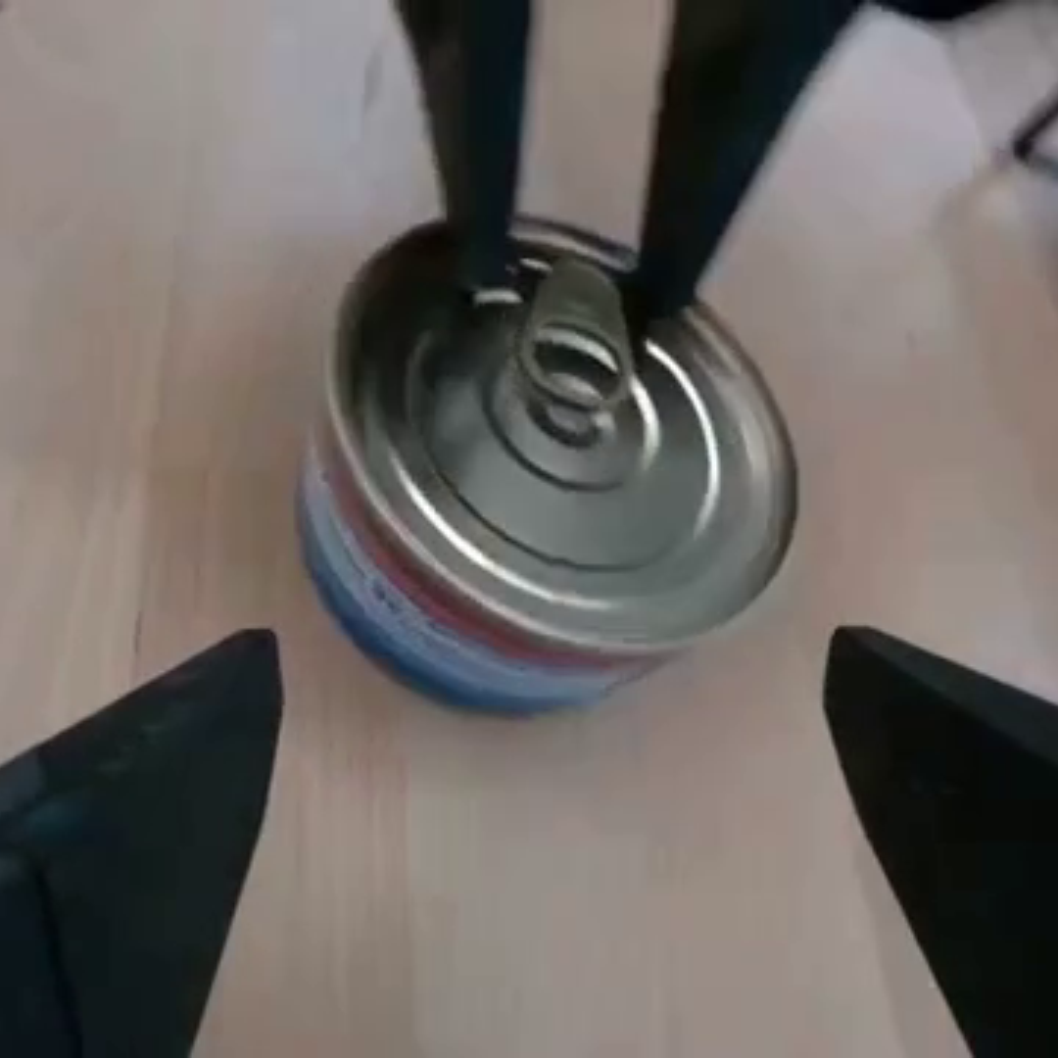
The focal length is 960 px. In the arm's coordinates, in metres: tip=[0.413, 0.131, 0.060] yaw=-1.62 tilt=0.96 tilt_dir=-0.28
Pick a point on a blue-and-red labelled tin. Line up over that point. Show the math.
Blue-and-red labelled tin: pixel (548, 498)
Spot straight below the gripper: (395, 836)
Error right in the image: about 0.011 m
Error up in the image: about 0.042 m
Image right, in the arm's axes = (cos(yaw), sin(yaw)) = (cos(-1.62), sin(-1.62)) = (-0.049, -0.999)
Image up, in the arm's axes = (-sin(yaw), cos(yaw)) = (0.999, -0.049)
Move = error right * image right + error up * image up = 0.011 * (-0.049, -0.999) + 0.042 * (0.999, -0.049) = (0.041, -0.013) m
New position = tip + move = (0.413, 0.131) + (0.041, -0.013) = (0.454, 0.118) m
Length of the move = sqrt(0.041^2 + (-0.013)^2) = 0.043 m
Lined up already (within 0.02 m)? 0.043 >= 0.02, so no
